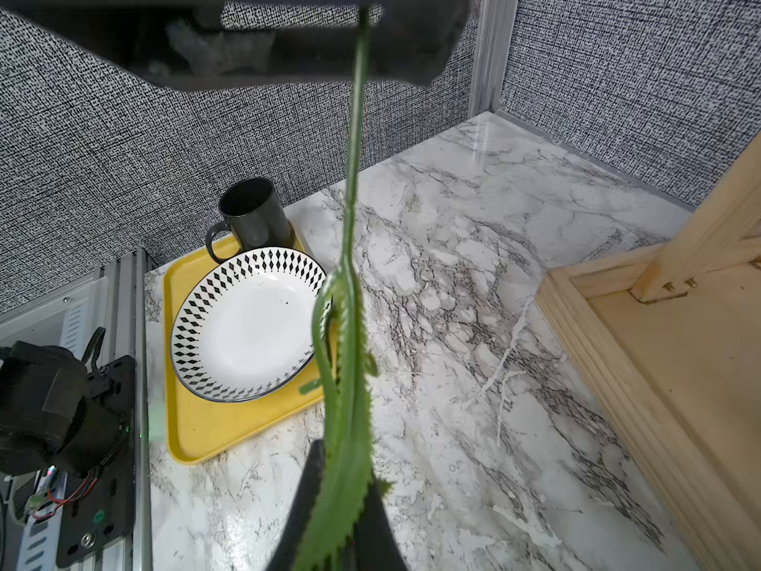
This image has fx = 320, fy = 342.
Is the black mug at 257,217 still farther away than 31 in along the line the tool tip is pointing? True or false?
False
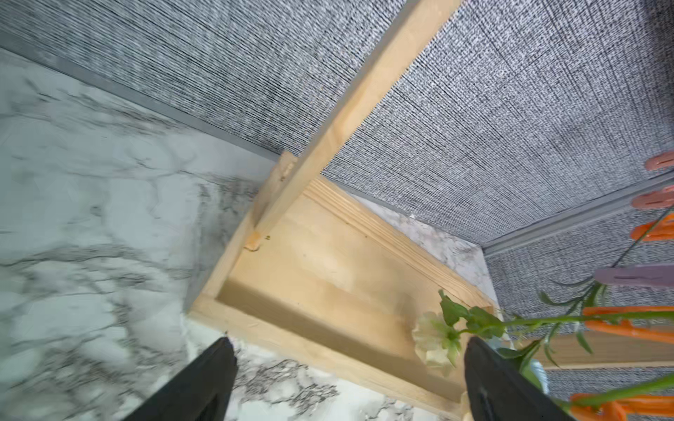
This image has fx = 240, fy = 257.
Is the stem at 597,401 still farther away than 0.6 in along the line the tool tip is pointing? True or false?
True
